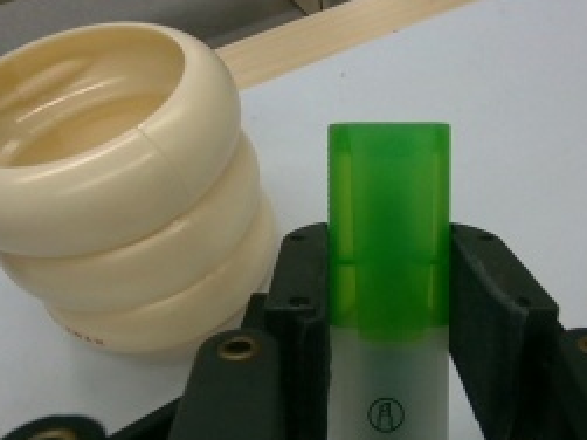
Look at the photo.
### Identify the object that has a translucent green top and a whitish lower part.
It looks like a highlighter or marker with a green cap.

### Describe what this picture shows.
A black gripper holds a green-capped, marker-like object upright beside a cream ribbed container on a pale table.

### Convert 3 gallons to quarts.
12 quarts

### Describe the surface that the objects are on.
It is a plain, pale bluish-white tabletop with a light wooden strip along its far side.

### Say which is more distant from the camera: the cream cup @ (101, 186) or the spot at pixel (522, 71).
The spot at pixel (522, 71)

